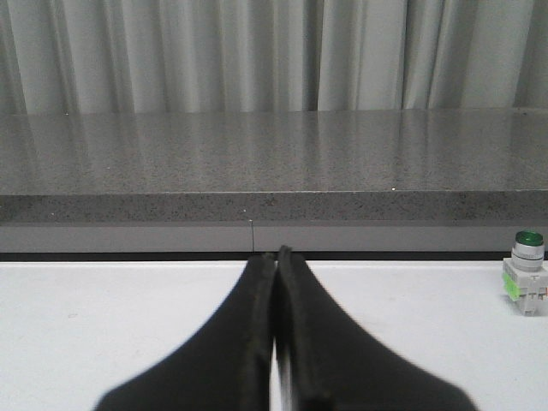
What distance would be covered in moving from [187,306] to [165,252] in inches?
4.74

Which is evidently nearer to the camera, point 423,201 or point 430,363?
point 430,363

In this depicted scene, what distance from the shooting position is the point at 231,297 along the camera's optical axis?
0.10 m

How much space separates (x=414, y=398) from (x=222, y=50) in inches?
45.68

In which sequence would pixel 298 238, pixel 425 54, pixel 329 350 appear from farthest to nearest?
pixel 425 54, pixel 298 238, pixel 329 350

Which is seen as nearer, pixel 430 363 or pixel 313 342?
pixel 313 342

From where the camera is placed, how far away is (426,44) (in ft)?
3.48

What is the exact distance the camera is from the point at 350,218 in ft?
1.71

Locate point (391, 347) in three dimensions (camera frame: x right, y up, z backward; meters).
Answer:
(0.107, -0.148, -0.388)

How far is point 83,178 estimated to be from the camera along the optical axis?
0.59 meters

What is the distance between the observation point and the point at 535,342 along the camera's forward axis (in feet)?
1.28

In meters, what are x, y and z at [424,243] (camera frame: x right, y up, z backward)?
(0.190, -0.073, -0.536)

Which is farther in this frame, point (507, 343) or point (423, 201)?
point (423, 201)

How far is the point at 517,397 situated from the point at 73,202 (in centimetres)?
50.9

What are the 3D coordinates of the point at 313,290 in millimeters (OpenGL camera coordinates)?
(9, -24, -98)

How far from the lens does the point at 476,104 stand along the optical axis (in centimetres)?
115.3

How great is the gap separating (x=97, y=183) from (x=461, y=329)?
1.543 feet

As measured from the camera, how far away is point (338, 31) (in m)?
1.08

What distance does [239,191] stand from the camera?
1.711 ft

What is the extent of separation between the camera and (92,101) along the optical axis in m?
1.15

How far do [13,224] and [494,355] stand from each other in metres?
0.57

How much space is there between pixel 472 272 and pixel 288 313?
0.48 metres

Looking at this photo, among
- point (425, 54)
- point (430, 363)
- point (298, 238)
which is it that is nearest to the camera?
point (430, 363)
